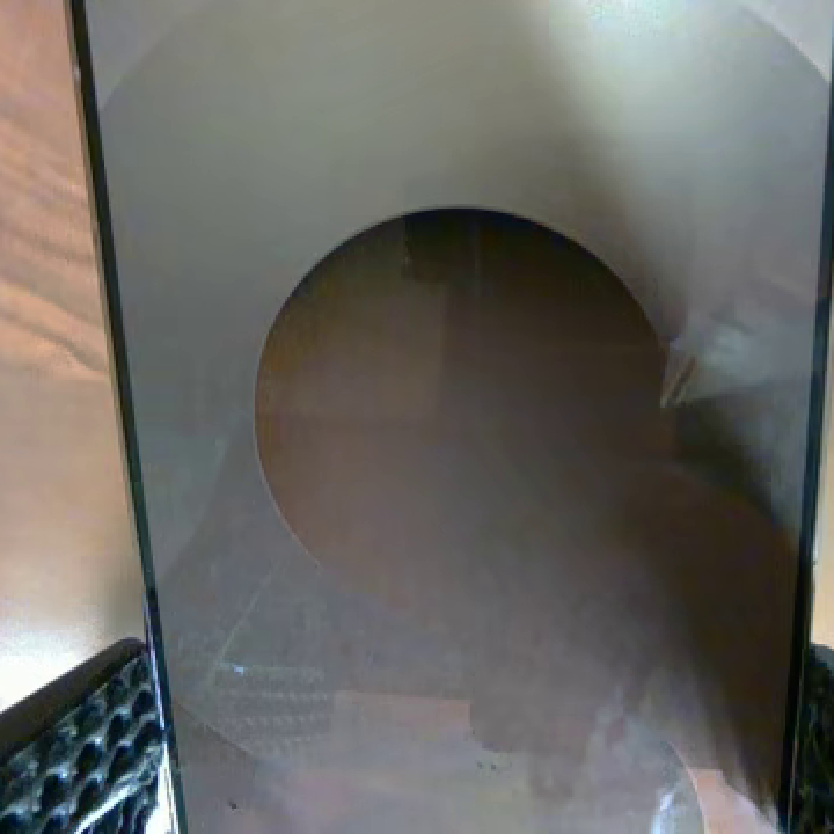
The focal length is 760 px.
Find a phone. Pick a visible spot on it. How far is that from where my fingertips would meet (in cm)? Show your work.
Where the fingertips would meet: at (472, 683), depth ≈ 9.5 cm
Phone: at (466, 211), depth ≈ 8.3 cm
Forward = object depth − fingertip depth = 8.3 − 9.5 = -1.2 cm
Right of the fingertips ≈ -0.1 cm
Down from the fingertips ≈ -5.6 cm
Distance = √(forward² + right² + down²) = √((-1.2)² + (-0.1)² + (-5.6)²) = 5.7 cm
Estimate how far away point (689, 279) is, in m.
0.08
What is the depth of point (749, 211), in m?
0.08
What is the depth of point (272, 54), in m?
0.08
